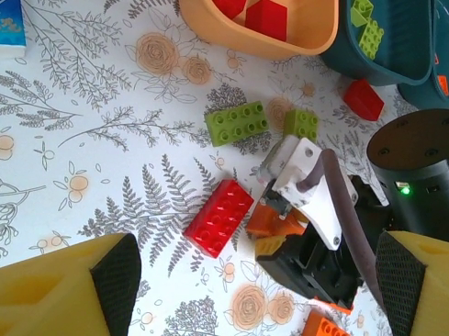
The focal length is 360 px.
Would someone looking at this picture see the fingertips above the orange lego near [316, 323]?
yes

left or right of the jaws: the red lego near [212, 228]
left

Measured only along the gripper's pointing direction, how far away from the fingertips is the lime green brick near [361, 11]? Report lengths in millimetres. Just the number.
409

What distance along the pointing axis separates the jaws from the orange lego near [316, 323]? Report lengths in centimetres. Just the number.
16.6

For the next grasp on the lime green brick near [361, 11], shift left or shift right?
right

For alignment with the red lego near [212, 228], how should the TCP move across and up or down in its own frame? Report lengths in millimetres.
left 36 and down 148

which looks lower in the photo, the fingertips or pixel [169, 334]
pixel [169, 334]

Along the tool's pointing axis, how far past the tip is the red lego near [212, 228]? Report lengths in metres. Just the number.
0.167

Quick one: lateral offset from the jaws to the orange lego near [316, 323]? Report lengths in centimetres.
right 6.4

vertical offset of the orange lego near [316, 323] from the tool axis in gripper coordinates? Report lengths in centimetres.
down 27.6

